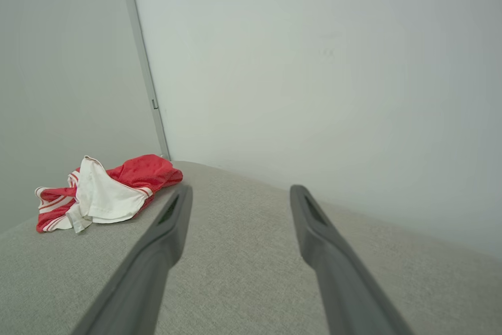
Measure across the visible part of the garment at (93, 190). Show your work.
Real size: about 27.6 cm
Edge pixels: (39, 205), (177, 169)
Size in the image = sqrt((177 - 39)^2 + (205 - 169)^2) = 143 px
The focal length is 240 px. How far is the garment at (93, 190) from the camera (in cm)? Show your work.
Distance = focal length * real size / size in the image = 240 * 27.6 / 143 = 46.3 cm
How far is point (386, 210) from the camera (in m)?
0.549
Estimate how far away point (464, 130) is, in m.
0.411
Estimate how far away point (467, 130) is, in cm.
40.8
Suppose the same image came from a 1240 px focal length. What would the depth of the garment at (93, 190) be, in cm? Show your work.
Distance = focal length * real size / size in the image = 1240 * 27.6 / 143 = 239.3 cm
